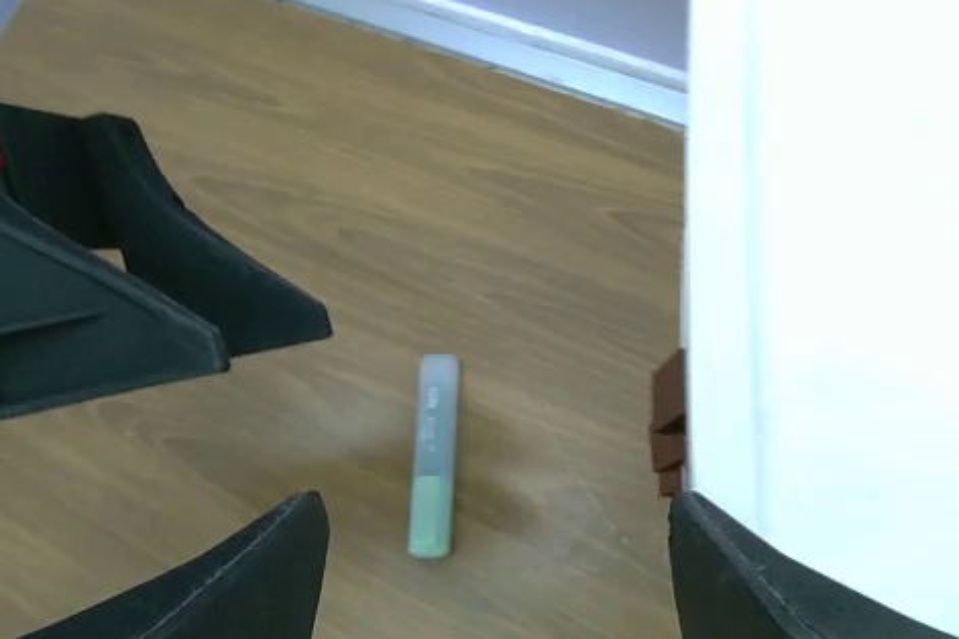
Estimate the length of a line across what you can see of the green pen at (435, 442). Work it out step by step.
True size ≈ 11.8 cm
Opposite edges: (428, 558), (441, 355)
Size in the image = √((441 − 428)² + (558 − 355)²) = 203 px
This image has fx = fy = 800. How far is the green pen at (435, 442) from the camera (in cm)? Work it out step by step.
Depth = focal length × true size ÷ size in the image = 800 × 11.8 ÷ 203 = 46.5 cm
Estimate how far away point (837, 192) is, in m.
0.21
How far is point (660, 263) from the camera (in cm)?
47.7
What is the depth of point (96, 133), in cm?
30.1
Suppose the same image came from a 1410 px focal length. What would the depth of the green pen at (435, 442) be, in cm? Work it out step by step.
Depth = focal length × true size ÷ size in the image = 1410 × 11.8 ÷ 203 = 82.0 cm
